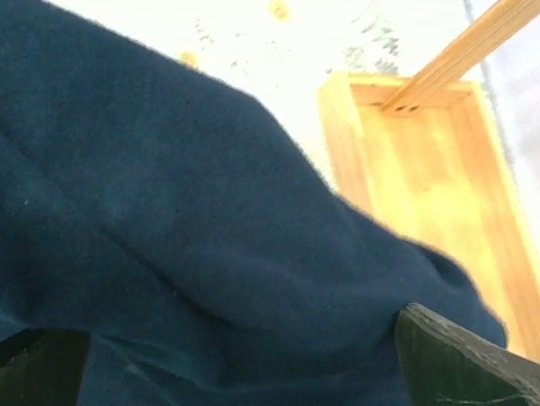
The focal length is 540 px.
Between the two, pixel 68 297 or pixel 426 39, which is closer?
pixel 68 297

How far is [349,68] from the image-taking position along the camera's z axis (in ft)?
2.398

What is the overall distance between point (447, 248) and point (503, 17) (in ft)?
0.904

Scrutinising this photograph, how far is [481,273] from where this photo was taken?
70.3 cm

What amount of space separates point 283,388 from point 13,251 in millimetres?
80

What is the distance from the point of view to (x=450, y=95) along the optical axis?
74.6cm

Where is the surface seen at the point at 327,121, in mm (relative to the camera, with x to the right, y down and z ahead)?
(68, -96, 662)

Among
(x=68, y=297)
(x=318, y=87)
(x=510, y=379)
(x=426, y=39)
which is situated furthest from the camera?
(x=426, y=39)

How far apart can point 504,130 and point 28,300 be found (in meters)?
0.846

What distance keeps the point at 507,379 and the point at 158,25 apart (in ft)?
1.963

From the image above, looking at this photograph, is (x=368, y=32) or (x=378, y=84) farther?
(x=368, y=32)

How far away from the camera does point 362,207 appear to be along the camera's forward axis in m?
0.615

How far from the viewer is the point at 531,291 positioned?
68.0 centimetres

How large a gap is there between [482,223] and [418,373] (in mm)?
652

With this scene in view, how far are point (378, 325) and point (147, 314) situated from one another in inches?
2.58

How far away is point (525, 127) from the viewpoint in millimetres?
811

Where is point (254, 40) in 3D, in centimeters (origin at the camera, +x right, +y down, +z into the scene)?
(-2.0, -19.6, 67.3)

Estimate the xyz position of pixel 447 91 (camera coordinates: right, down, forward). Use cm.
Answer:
(23.1, -14.5, 73.0)

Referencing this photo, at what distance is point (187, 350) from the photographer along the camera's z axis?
0.130 m

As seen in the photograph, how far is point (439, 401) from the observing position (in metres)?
0.116

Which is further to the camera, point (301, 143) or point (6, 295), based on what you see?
point (301, 143)

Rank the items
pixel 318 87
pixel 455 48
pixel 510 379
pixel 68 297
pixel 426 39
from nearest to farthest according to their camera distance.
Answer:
pixel 510 379, pixel 68 297, pixel 455 48, pixel 318 87, pixel 426 39

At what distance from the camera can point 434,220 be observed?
0.697 m
